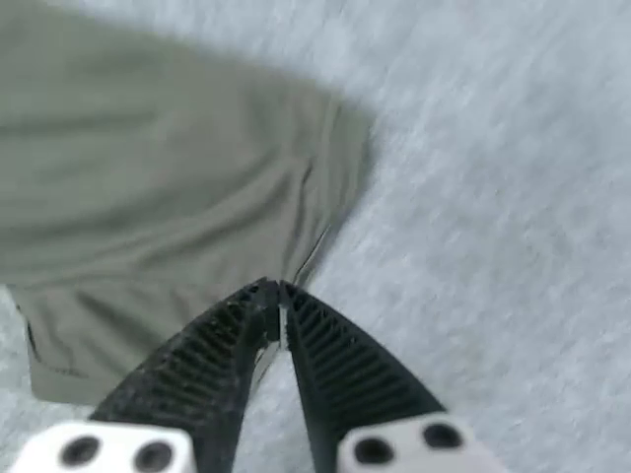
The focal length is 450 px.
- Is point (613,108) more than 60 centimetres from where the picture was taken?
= No.
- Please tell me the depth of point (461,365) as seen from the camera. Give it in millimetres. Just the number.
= 289
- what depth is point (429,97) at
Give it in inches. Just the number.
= 10.2
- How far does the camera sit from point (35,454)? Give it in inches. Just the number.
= 2.8
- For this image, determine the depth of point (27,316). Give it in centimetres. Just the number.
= 24.3
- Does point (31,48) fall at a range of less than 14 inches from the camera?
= Yes.
